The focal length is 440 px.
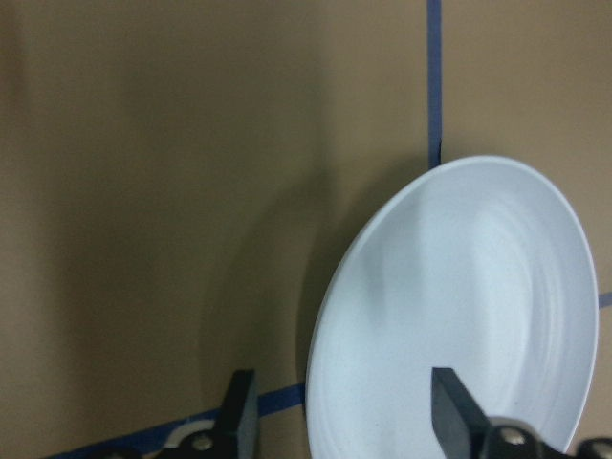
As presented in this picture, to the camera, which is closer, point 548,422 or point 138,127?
point 138,127

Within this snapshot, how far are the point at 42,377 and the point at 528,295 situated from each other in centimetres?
27.2

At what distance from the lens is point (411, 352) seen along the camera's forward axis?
24.5 cm

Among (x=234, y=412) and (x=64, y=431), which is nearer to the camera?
(x=234, y=412)

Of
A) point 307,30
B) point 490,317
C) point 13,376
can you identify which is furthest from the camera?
point 490,317

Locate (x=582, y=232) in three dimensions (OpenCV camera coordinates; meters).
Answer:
(0.166, 0.003, 0.269)

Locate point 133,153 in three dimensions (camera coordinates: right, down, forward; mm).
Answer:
(-75, -32, 187)

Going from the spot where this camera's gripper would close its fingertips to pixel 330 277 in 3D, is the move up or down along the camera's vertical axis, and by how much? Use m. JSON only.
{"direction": "up", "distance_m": 0.033}

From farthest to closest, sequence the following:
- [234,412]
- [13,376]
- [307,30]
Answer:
[307,30]
[13,376]
[234,412]

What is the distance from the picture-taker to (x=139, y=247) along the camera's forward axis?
19.0 cm

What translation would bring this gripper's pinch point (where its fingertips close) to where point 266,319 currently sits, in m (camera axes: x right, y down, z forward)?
(-0.033, -0.014, 0.055)

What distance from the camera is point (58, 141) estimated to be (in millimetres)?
176

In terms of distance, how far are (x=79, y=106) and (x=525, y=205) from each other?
0.770ft

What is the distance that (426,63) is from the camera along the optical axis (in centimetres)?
24.9

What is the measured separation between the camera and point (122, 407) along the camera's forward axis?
19.0 centimetres

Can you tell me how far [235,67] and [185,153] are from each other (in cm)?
4.6

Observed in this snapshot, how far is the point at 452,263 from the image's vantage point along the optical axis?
0.255 meters

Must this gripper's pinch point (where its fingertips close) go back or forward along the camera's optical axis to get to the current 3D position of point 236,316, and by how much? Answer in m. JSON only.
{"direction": "forward", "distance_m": 0.048}

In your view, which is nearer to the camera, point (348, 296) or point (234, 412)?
point (234, 412)

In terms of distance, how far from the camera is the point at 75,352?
0.182 metres

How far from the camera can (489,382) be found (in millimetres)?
276

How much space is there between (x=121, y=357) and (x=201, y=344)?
0.110 ft

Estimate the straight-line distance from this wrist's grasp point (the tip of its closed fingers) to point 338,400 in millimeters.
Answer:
72

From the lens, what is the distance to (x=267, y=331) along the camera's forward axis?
0.216 m

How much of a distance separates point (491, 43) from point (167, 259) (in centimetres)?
22.7

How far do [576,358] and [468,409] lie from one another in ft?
0.689

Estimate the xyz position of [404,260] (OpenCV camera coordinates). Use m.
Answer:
(0.051, 0.017, 0.239)
